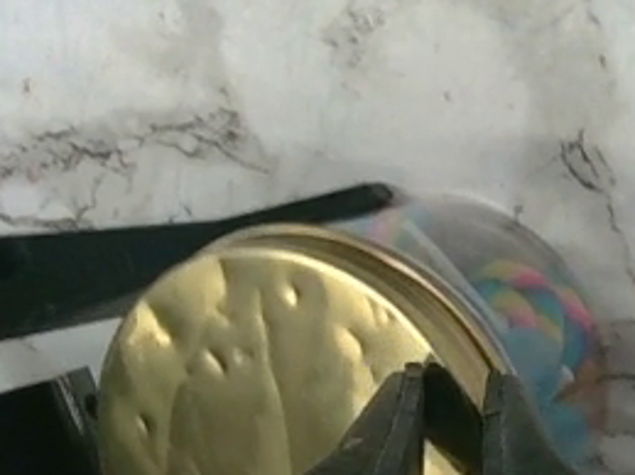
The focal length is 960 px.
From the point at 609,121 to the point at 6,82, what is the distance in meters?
0.166

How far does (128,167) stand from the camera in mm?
260

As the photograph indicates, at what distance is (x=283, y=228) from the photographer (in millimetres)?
168

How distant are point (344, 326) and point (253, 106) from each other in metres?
0.094

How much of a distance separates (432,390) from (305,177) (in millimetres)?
93

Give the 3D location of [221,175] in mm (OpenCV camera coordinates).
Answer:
(-22, -15, 245)

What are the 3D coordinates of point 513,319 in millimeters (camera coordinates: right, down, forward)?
(37, 15, 176)

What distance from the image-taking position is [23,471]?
0.203 m

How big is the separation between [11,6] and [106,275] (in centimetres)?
11.1

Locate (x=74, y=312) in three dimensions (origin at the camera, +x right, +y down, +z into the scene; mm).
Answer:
(-44, 14, 190)

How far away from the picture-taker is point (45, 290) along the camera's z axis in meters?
0.188

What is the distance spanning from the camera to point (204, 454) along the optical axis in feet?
0.577

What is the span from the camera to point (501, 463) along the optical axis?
10.3cm

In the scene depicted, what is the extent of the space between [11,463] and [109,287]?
4.1 centimetres

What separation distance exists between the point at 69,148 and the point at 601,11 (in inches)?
5.76

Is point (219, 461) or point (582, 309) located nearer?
point (219, 461)

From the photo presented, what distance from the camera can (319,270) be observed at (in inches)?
6.21

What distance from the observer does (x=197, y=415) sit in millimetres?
175

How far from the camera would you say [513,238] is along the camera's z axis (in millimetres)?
204
